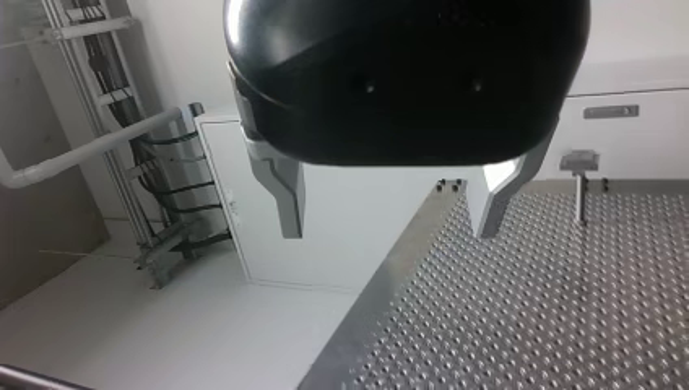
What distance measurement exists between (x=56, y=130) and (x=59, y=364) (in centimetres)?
114.2

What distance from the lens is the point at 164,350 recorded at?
5.920 feet

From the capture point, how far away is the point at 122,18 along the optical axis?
1915 mm

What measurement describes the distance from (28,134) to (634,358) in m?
2.54

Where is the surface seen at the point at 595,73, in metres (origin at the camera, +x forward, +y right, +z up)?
(1.296, 0.641, 0.357)

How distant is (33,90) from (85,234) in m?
0.80

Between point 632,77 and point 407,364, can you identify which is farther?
point 632,77

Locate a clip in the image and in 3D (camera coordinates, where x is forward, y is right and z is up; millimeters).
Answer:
(579, 171), at (635, 294, 50)

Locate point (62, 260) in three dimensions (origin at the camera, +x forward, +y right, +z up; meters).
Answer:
(2.573, -1.492, -0.262)

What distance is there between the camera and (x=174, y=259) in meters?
2.36

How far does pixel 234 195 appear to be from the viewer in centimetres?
185.5

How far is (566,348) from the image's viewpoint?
49.7 cm

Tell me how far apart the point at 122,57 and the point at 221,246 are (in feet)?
3.17

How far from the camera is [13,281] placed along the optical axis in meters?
2.35

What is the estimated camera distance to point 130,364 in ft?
5.78

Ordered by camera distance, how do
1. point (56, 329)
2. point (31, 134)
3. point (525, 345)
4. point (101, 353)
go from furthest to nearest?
1. point (31, 134)
2. point (56, 329)
3. point (101, 353)
4. point (525, 345)

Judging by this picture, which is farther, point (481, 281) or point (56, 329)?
point (56, 329)

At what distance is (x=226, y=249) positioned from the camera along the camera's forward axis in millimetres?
2433
